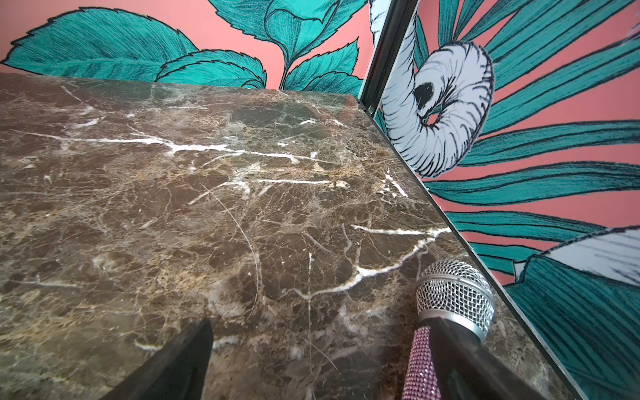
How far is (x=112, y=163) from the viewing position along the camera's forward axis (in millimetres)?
208

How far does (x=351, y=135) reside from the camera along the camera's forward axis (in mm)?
331

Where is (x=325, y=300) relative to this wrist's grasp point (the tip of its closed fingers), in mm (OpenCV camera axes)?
(6, 17, 76)

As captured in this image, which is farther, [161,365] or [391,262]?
[391,262]

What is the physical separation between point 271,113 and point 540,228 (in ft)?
1.133

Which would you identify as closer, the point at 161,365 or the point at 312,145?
the point at 161,365

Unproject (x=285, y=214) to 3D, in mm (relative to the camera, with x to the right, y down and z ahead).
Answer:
(-30, 8, 214)

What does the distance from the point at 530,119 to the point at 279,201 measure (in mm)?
283

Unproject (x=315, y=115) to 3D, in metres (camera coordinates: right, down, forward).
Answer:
(-0.002, -0.128, 0.343)

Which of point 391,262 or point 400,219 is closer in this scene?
point 391,262

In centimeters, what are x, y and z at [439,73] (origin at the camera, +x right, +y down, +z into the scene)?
(19.0, -19.1, 34.7)

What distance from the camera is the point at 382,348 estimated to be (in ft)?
0.521

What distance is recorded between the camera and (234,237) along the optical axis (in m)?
0.188

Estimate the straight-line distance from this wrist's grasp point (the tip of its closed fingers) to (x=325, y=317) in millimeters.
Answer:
73

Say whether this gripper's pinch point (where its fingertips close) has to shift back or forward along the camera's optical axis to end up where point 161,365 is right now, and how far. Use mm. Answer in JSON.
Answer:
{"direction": "back", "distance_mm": 28}

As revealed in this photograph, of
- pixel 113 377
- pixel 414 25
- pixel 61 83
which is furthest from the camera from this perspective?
pixel 414 25

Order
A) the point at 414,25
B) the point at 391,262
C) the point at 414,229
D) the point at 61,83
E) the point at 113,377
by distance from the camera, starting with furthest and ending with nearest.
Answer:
the point at 414,25, the point at 61,83, the point at 414,229, the point at 391,262, the point at 113,377

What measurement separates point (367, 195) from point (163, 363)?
22.2 centimetres

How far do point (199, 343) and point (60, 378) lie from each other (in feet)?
0.329

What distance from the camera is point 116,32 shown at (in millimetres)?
300

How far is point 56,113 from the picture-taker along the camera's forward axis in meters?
0.233

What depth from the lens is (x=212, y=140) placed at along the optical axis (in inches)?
10.15

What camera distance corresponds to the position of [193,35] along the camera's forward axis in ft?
1.065

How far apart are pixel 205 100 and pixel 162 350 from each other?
30.9cm

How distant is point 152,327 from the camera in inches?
5.45

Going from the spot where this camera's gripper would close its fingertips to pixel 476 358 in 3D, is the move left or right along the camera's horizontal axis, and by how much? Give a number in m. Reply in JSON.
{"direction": "right", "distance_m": 0.050}

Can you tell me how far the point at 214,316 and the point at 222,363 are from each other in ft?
0.088
